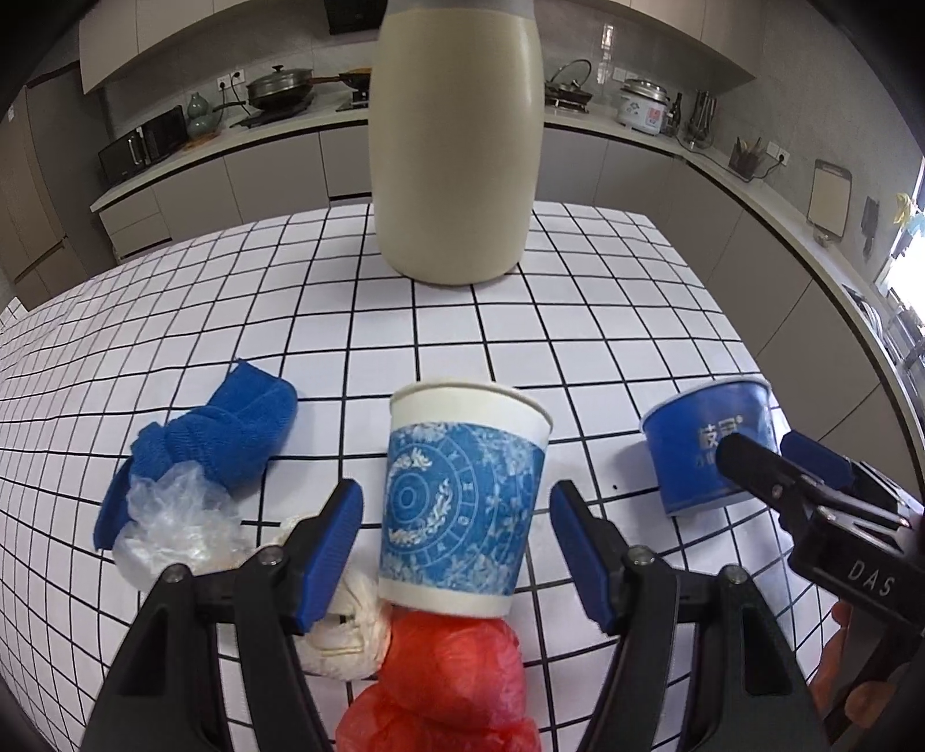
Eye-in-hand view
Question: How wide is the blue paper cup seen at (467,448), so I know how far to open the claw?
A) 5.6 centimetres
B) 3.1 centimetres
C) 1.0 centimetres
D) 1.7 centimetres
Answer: A)

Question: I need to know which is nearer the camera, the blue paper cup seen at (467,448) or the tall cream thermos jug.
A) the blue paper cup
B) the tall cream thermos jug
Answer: A)

